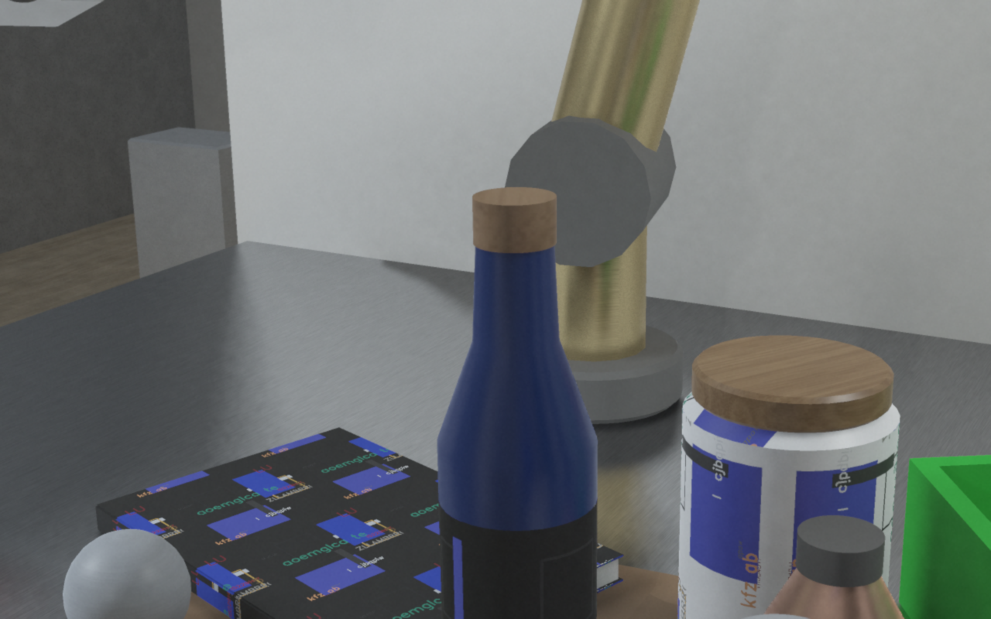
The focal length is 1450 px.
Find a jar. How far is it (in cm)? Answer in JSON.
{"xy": [777, 463], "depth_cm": 56.6}
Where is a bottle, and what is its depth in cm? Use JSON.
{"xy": [517, 435], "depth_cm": 51.3}
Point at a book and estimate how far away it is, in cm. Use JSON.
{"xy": [307, 531], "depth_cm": 75.0}
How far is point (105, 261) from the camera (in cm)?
395.0
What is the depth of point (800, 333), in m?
1.10
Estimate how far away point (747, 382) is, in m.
0.58
